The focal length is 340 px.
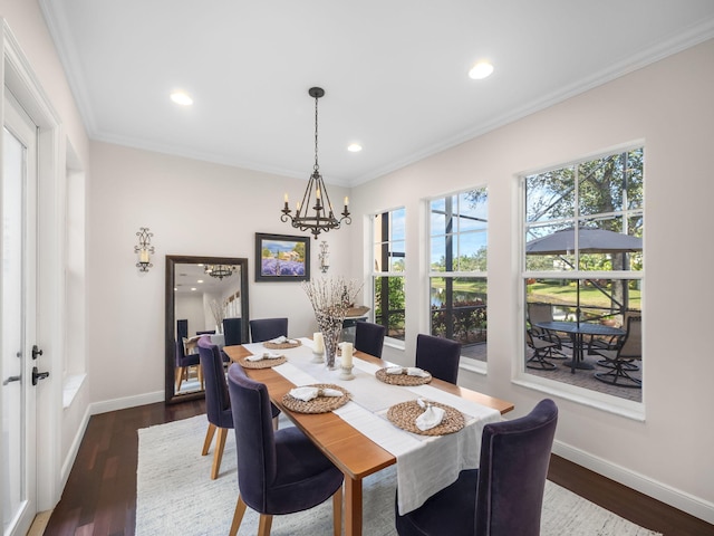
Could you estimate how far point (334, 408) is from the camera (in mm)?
1771

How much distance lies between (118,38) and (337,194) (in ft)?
10.8

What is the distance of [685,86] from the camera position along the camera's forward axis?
2049 millimetres

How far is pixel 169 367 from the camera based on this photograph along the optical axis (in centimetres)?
371

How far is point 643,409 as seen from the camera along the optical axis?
2270 millimetres

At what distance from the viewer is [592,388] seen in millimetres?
2635

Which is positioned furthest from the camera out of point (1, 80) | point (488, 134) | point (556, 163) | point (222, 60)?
point (488, 134)

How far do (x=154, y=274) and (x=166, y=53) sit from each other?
2339mm

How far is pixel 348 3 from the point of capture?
1804mm

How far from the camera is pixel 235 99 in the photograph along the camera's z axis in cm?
279

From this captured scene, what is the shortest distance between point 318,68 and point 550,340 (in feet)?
9.50

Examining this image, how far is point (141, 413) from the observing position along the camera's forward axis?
3.43 metres

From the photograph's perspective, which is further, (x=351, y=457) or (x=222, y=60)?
(x=222, y=60)

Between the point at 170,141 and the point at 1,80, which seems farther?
the point at 170,141

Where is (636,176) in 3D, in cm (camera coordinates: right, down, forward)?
(200, -65, 240)

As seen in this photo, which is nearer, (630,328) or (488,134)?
(630,328)

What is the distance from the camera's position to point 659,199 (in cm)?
215

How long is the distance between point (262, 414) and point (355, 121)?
2.68m

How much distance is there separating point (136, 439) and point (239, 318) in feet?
5.13

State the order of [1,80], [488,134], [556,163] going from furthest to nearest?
[488,134] > [556,163] > [1,80]

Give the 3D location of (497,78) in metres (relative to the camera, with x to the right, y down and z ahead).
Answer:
(1.03, -1.39, 2.46)

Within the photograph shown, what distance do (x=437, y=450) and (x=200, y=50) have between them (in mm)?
2693

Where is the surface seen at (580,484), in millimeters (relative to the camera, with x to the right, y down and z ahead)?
(1538, 1484, 2312)
